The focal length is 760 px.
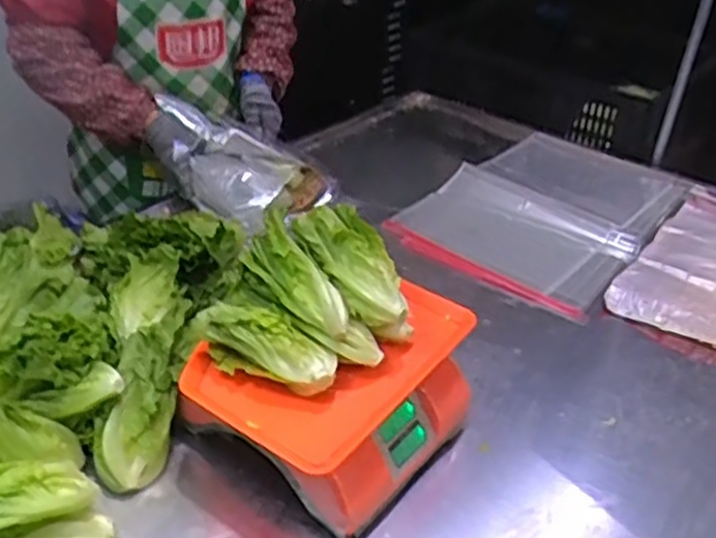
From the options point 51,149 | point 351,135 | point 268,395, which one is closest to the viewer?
point 268,395

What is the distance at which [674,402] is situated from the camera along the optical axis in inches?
36.41

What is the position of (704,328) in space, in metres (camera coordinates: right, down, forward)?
(0.463, 0.080, 1.014)

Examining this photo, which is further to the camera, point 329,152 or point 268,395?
point 329,152

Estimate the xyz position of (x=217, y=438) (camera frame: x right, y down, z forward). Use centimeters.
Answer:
(-15.4, 18.6, 83.4)

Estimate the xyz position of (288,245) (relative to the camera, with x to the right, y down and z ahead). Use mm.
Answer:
(-73, -24, 788)

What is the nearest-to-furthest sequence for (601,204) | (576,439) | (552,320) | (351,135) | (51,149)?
(576,439) < (552,320) < (601,204) < (351,135) < (51,149)

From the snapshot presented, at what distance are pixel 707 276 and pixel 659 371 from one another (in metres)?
0.21

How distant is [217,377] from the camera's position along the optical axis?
2.567 ft

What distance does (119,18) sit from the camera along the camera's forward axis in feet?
3.75

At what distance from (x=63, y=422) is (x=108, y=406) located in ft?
0.16

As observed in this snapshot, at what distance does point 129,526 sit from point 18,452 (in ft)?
0.44

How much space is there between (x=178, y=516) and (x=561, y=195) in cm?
78.3

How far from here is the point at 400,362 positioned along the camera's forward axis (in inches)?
32.12

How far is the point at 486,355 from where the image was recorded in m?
0.98

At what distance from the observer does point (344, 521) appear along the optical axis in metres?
0.74

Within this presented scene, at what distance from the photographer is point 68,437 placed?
0.80 metres

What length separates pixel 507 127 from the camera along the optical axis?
1430 mm

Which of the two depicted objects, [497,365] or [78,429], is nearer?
[78,429]

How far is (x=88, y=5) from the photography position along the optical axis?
1.13 m

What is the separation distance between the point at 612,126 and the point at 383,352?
784mm

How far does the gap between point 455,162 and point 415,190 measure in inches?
4.04

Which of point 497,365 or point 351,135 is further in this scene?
point 351,135
